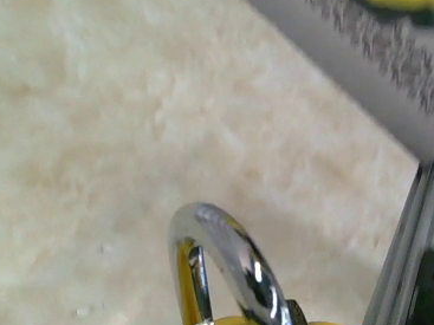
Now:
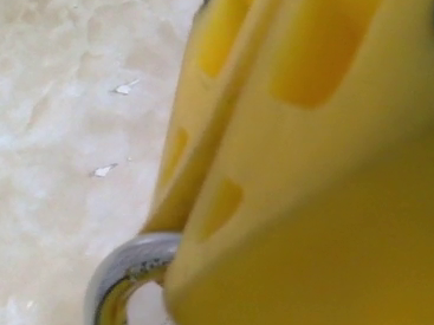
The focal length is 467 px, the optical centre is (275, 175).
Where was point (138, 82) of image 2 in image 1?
[121, 244]
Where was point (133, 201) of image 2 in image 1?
out of view
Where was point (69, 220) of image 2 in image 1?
out of view
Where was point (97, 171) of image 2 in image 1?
[78, 311]
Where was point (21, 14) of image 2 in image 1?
[41, 181]
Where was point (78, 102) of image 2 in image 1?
[72, 254]
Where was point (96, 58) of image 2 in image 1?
[91, 221]
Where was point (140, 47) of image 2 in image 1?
[125, 217]
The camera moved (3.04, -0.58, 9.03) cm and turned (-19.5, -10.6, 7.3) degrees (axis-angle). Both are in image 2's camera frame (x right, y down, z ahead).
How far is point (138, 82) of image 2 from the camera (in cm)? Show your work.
Same point in image 1: (121, 244)
Lens distortion: small
With the camera's turn undone = (121, 244) rotated by (19.5, 10.6, -7.3) degrees = (212, 97)
Shift in x = 212 - 138 = 74 px
Pixels from centre = 212 - 275 = -63 px
Depth = (focal length · move right - pixels from centre · move ahead) / shift = (467 · 3.04 - (-63) · 9.03) / 74 = (1419.68 - (-568.89)) / 74 = 1988.57 / 74 = 26.9 cm
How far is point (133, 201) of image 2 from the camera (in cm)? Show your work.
Same point in image 1: out of view, so can't triangulate
Depth by eye ≈ 24.6 cm
